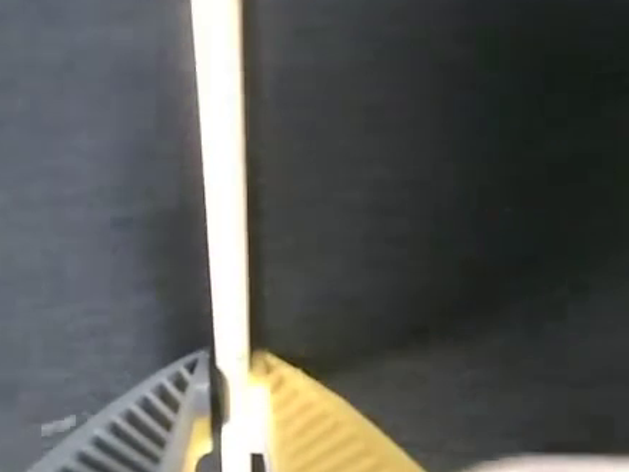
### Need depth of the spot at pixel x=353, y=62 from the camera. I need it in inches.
around 4.1 inches

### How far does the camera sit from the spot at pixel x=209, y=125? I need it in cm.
around 10.5 centimeters

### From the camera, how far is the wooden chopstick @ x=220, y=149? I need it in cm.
around 10.8 centimeters

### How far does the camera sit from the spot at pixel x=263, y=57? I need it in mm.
around 102 millimeters

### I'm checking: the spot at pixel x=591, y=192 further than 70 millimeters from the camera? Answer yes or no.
yes

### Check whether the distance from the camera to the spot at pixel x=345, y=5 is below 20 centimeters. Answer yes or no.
yes

